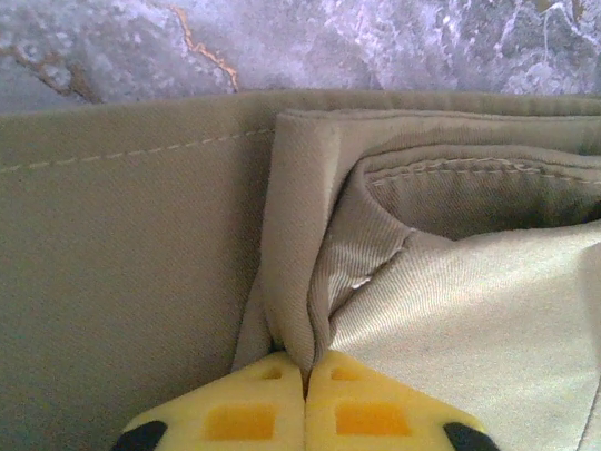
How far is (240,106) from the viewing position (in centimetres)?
7.7

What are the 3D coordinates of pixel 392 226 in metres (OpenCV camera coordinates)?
(0.018, 0.000, 0.084)

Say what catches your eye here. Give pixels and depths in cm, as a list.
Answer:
- cloth (293, 270): 7.9 cm

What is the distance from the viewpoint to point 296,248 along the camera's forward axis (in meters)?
0.079

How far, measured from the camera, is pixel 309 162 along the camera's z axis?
7.7 centimetres

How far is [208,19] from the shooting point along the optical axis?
7.3cm

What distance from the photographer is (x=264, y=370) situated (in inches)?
3.24

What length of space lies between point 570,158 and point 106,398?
11.6cm

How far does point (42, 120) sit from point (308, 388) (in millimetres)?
60

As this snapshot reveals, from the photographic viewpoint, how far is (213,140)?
0.076m

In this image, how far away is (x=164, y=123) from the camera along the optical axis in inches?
2.83

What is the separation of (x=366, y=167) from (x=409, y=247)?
18 millimetres

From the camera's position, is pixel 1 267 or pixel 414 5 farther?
pixel 414 5

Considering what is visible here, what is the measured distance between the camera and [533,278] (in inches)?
4.32

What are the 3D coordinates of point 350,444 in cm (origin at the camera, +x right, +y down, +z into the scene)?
(0.7, 2.9, 5.9)

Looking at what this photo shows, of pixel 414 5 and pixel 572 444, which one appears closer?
pixel 414 5

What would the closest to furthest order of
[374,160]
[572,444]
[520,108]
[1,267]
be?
1. [1,267]
2. [374,160]
3. [520,108]
4. [572,444]

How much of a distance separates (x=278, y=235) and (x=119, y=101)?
0.035 metres
